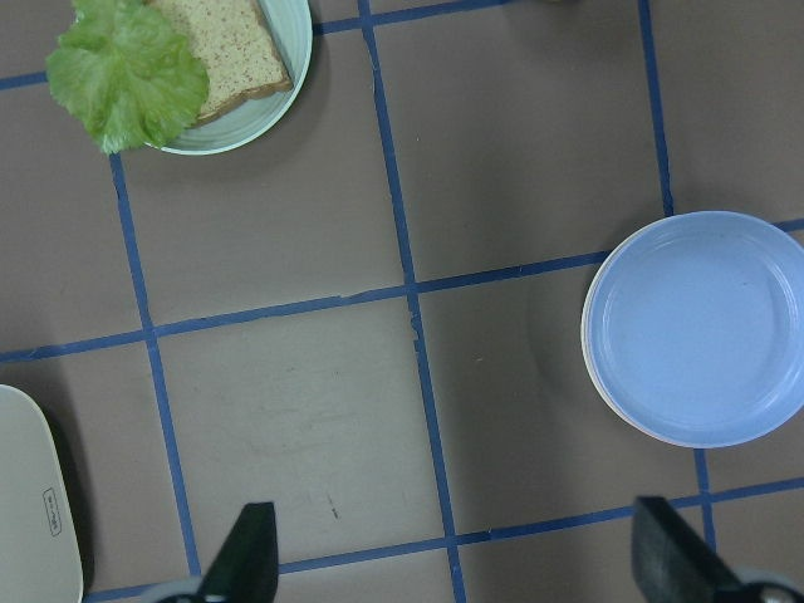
<question>Side of the blue plate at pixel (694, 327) with respect to the end effector: left or right?</question>
<answer>right</answer>
<question>camera to the blue plate distance pls
(Unit: centimeters) Just the number.</question>
<answer>53.0</answer>
